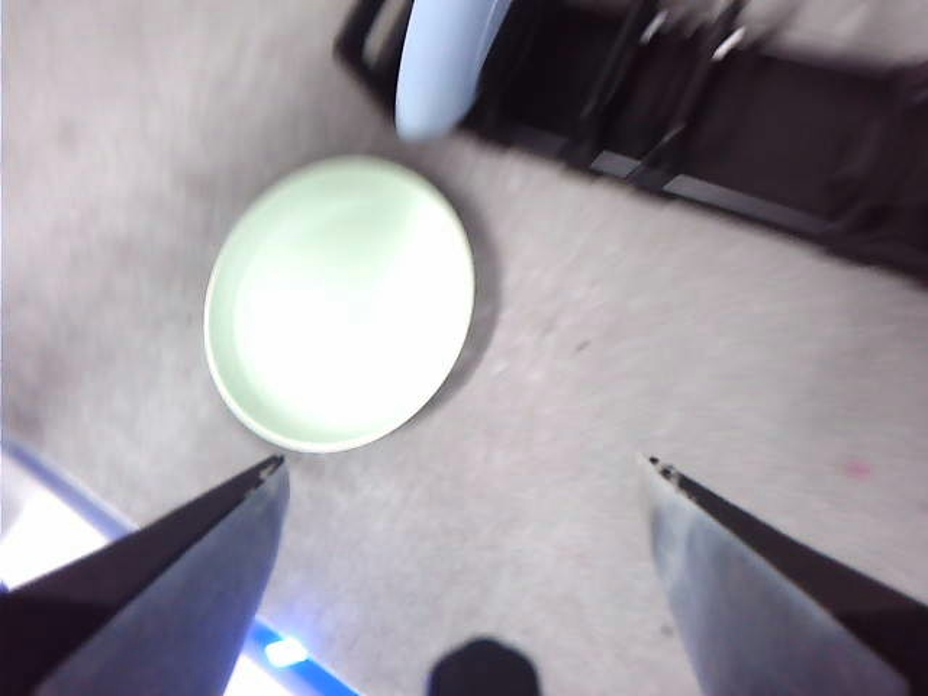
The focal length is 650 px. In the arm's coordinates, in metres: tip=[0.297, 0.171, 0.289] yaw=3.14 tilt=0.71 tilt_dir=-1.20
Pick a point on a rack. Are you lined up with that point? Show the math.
Rack: at (711, 122)
Where the gripper would land if it went straight down: (606, 512)
Gap right in the image: about 0.075 m
Gap up in the image: about 0.229 m
Image right, in the arm's axes = (cos(yaw), sin(yaw)) = (cos(3.14), sin(3.14)) = (-1.000, 0.002)
Image up, in the arm's axes = (-sin(yaw), cos(yaw)) = (-0.002, -1.000)
Move = gap right * image right + gap up * image up = 0.075 * (-1.000, 0.002) + 0.229 * (-0.002, -1.000) = (-0.075, -0.229) m
New position = tip + move = (0.297, 0.171) + (-0.075, -0.229) = (0.222, -0.058) m
Length of the move = sqrt((-0.075)^2 + (-0.229)^2) = 0.241 m
Lined up (within 0.02 m)? 0.241 >= 0.02, so no
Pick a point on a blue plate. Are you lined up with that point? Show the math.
Blue plate: at (442, 60)
Where the gripper would land if it went straight down: (606, 512)
Gap right in the image: about -0.051 m
Gap up in the image: about 0.202 m
Image right, in the arm's axes = (cos(yaw), sin(yaw)) = (cos(3.14), sin(3.14)) = (-1.000, 0.002)
Image up, in the arm's axes = (-sin(yaw), cos(yaw)) = (-0.002, -1.000)
Move = gap right * image right + gap up * image up = -0.051 * (-1.000, 0.002) + 0.202 * (-0.002, -1.000) = (0.051, -0.202) m
New position = tip + move = (0.297, 0.171) + (0.051, -0.202) = (0.348, -0.031) m
Length of the move = sqrt(0.051^2 + (-0.202)^2) = 0.208 m
Lined up (within 0.02 m)? 0.208 >= 0.02, so no
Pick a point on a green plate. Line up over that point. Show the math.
Green plate: at (341, 303)
Where the gripper would land if it went straight down: (606, 512)
Gap right in the image: about -0.176 m
Gap up in the image: about 0.142 m
Image right, in the arm's axes = (cos(yaw), sin(yaw)) = (cos(3.14), sin(3.14)) = (-1.000, 0.002)
Image up, in the arm's axes = (-sin(yaw), cos(yaw)) = (-0.002, -1.000)
Move = gap right * image right + gap up * image up = -0.176 * (-1.000, 0.002) + 0.142 * (-0.002, -1.000) = (0.176, -0.142) m
New position = tip + move = (0.297, 0.171) + (0.176, -0.142) = (0.473, 0.029) m
Length of the move = sqrt(0.176^2 + (-0.142)^2) = 0.226 m
Lined up already (within 0.02 m)? 0.226 >= 0.02, so no
